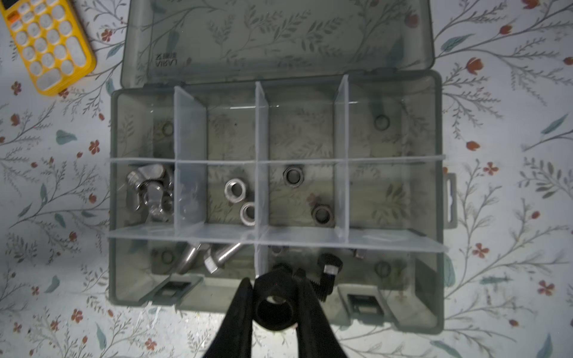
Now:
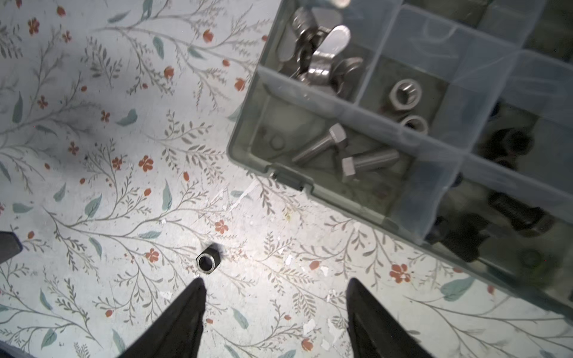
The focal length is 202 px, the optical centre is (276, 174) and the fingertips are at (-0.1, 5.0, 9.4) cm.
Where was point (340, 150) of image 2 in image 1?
[206, 251]
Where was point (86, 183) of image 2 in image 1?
[35, 353]
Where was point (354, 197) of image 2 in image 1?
[239, 275]
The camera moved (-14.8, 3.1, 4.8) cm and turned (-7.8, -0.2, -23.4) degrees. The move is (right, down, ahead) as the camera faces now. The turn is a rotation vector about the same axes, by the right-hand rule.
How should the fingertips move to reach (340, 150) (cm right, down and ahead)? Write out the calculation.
Same point in image 1: (206, 251)
Lens distortion: small
Without the rotation = (206, 251) rotated by (7.8, 0.2, 23.4) degrees = (190, 189)
Shift in x = 190 - 340 = -150 px
Pixels from centre = 190 - 276 = -86 px
Depth = (focal length * move right - pixels from centre * move ahead) / shift = (202 * (-14.8) - (-86) * 4.8) / (-150) = (-2989.6 - (-412.8)) / (-150) = -2576.8 / (-150) = 17.2 cm
Right of the camera ≈ 5.5 cm
Down from the camera ≈ -1.9 cm
From the fingertips = (right, down, depth) - fingertips = (5.5, -1.9, 17.2) - (-0.1, 5.0, 9.4) = (5.6, -6.9, 7.8) cm
Would closing now pinch that exact spot? no
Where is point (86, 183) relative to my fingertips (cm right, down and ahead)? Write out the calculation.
Same point in image 1: (35, 353)
Lens distortion: small
Without the rotation = (35, 353) rotated by (7.8, 0.2, 23.4) degrees = (11, 212)
Shift in x = 11 - 86 = -75 px
Pixels from centre = 11 - 276 = -265 px
Depth = (focal length * move right - pixels from centre * move ahead) / shift = (202 * (-14.8) - (-265) * 4.8) / (-75) = (-2989.6 - (-1272)) / (-75) = -1717.6 / (-75) = 22.9 cm
Right of the camera = (x - centre x) * depth / focal length = (86 - 276) * 22.9 / 202 = -21.5 cm
Down from the camera = (y - centre y) * depth / focal length = (183 - 174) * 22.9 / 202 = 1.0 cm
From the fingertips = (right, down, depth) - fingertips = (-21.5, 1.0, 22.9) - (-0.1, 5.0, 9.4) = (-21.4, -4.0, 13.5) cm
Would closing now pinch that exact spot? no
